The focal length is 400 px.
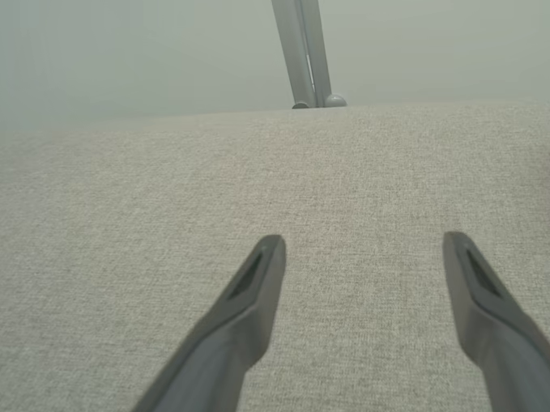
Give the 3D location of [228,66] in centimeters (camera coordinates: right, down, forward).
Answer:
(-8.0, -25.1, 74.9)

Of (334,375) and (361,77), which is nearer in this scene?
(334,375)

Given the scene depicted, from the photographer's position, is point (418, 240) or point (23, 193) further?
point (23, 193)

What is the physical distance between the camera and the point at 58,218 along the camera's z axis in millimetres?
320

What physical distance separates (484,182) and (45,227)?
308mm

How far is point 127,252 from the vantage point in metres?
0.267

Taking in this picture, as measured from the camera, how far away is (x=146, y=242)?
0.272 meters

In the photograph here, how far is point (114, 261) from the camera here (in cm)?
26.5

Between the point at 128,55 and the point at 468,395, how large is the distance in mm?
808

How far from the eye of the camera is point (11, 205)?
1.166 feet

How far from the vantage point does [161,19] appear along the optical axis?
2.392 ft

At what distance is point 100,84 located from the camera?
0.846 meters

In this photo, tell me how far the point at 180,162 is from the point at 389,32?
46.3cm

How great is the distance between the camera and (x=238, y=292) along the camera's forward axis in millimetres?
89

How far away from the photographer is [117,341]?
0.215 metres

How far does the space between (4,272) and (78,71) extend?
66.6 cm

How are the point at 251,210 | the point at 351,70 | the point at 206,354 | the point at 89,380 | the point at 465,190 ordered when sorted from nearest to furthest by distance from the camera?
the point at 206,354
the point at 89,380
the point at 465,190
the point at 251,210
the point at 351,70

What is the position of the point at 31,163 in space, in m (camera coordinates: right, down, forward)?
(-0.228, -0.040, 0.421)

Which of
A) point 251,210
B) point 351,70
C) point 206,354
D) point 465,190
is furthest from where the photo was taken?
point 351,70

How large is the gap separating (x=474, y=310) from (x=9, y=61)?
3.343 ft

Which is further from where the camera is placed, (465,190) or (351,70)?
(351,70)

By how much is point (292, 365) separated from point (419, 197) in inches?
5.26

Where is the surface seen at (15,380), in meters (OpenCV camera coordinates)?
(-0.125, 0.086, 0.214)
